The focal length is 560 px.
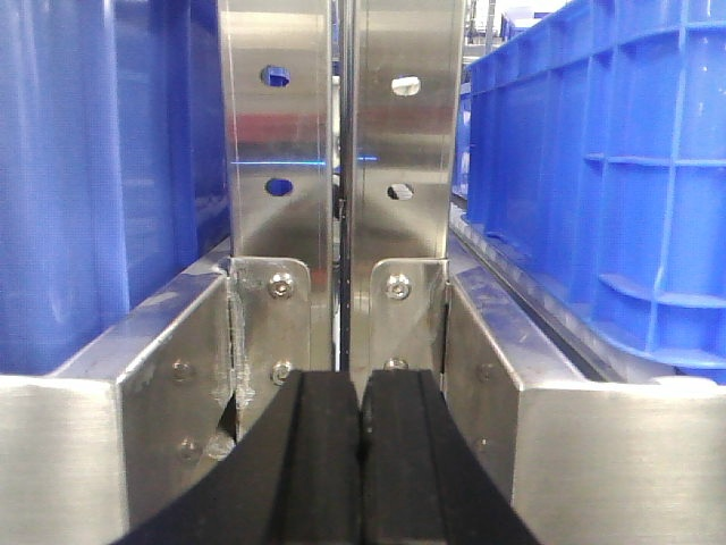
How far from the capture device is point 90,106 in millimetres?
218

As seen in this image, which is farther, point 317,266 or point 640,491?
point 317,266

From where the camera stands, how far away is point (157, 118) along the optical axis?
0.929 ft

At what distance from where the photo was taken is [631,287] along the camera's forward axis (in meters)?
0.251

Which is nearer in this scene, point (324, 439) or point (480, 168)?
point (324, 439)

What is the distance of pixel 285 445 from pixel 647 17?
0.214m

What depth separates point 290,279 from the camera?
261mm

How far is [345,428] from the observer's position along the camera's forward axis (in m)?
0.090

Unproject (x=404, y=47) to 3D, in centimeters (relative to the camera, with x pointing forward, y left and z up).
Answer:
(23.1, -2.2, 8.3)

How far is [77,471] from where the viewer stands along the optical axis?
16.7cm

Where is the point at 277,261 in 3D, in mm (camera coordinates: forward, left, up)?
(259, 34, -6)

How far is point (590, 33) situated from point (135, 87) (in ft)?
0.657

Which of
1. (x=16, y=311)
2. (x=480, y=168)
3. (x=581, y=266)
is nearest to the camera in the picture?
(x=16, y=311)

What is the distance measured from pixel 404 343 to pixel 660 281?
0.111 metres

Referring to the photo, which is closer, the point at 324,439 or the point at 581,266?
the point at 324,439

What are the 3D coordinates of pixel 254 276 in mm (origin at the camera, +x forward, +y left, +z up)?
(255, 43, -13)

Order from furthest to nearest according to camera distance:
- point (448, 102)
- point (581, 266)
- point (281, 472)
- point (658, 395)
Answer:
point (581, 266)
point (448, 102)
point (658, 395)
point (281, 472)

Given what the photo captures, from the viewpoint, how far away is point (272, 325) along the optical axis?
257mm

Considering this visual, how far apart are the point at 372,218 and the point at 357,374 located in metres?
0.070

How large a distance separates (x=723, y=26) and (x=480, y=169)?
0.998 feet

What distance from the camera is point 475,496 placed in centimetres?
7.4

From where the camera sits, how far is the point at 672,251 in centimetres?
23.5

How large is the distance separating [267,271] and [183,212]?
0.290 feet
